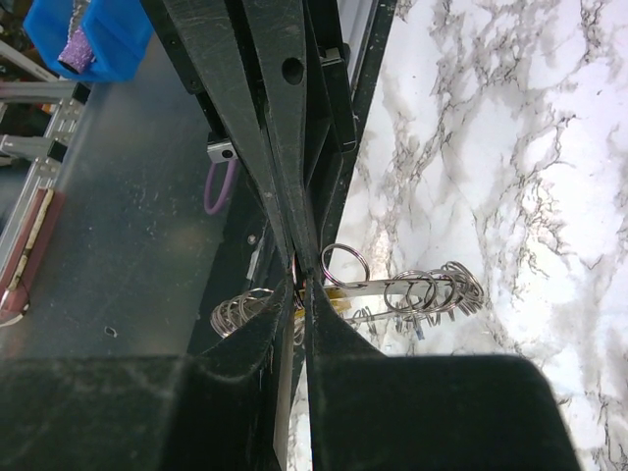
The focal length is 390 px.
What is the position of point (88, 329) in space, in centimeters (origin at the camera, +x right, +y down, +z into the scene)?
(-32.5, 13.1, 54.5)

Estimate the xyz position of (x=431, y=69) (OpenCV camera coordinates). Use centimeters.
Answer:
(13.9, -20.4, 46.4)

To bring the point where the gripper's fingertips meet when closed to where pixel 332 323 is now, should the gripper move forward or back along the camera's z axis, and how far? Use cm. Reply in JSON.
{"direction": "back", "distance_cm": 4.8}

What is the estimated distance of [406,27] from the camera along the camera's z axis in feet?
1.618

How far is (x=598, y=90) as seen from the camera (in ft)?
1.272

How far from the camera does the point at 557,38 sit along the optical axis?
418 mm

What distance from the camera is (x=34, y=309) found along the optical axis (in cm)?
59.5

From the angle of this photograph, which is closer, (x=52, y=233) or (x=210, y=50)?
(x=210, y=50)

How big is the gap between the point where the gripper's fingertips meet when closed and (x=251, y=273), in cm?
33.3

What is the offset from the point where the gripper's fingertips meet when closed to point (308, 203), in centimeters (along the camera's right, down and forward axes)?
(0.3, -3.3, 0.7)

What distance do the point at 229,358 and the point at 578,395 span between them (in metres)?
0.364

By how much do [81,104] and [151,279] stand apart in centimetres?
39.5

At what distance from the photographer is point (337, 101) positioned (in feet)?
0.592

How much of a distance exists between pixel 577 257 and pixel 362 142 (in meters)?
0.257

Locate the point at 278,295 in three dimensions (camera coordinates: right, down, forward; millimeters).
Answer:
(-13, 19, 128)

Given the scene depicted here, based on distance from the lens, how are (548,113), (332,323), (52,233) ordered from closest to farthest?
(332,323) < (548,113) < (52,233)

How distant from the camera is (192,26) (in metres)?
0.135

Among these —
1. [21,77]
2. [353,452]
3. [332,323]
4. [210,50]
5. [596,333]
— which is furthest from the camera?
[21,77]

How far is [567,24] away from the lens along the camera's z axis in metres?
0.418

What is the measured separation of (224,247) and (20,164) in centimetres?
57.2

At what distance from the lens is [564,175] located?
378mm

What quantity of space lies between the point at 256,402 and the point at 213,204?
48.4cm

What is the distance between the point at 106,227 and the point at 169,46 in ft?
1.673

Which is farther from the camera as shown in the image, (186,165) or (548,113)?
(186,165)

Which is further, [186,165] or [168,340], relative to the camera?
[186,165]

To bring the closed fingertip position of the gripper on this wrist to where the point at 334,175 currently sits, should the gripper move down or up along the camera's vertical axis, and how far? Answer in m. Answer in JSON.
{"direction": "up", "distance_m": 0.051}

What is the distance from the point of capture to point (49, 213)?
24.01 inches
